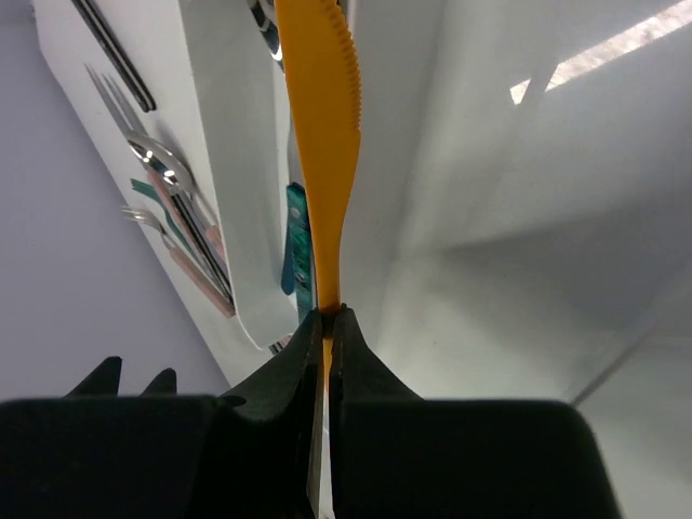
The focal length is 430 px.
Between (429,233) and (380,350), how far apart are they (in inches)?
3.43

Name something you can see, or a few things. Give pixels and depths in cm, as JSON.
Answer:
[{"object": "orange knife", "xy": [324, 129], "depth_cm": 9.0}]

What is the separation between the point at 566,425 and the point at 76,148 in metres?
0.689

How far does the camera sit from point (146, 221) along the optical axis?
52.6 centimetres

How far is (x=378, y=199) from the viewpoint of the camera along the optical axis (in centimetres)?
13.7

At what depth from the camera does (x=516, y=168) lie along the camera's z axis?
0.108 m

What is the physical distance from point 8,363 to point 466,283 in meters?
0.621

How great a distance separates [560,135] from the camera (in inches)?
3.77

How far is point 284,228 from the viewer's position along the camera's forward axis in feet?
0.774

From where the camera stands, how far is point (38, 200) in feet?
1.814

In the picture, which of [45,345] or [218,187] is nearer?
[218,187]

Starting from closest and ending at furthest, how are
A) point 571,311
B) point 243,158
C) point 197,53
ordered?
point 571,311
point 197,53
point 243,158

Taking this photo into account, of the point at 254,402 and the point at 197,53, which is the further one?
the point at 197,53

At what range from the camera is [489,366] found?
0.507 ft

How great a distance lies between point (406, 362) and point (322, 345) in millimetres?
96

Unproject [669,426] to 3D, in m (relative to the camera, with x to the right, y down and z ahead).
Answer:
(0.082, 0.042, 0.108)

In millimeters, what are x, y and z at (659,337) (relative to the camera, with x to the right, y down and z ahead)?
(73, 18, 99)

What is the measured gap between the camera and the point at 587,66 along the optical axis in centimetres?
8.5
